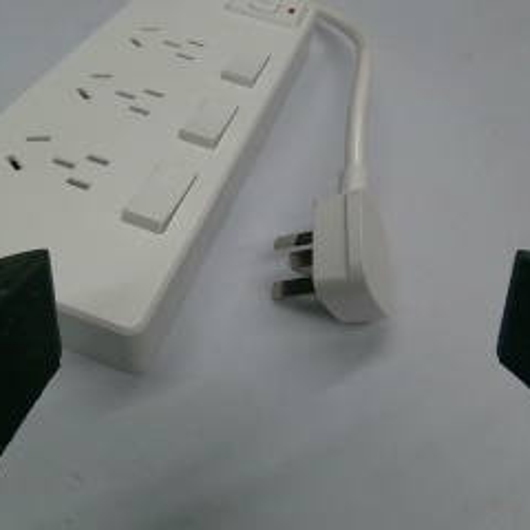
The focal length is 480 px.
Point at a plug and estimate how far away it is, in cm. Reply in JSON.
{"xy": [338, 259], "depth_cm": 14.1}
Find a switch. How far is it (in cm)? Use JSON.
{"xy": [206, 126], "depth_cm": 17.7}
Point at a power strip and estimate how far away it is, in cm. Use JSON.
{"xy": [96, 177], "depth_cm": 15.8}
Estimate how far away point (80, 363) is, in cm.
14.5
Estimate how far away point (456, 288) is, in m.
0.180
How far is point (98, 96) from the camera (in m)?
0.185
